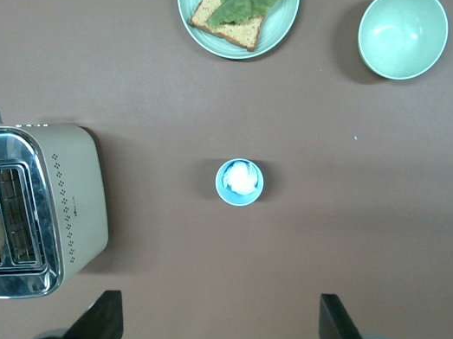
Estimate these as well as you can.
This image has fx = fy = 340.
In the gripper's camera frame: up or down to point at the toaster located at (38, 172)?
Up.

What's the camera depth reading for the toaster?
Approximately 45.4 centimeters.

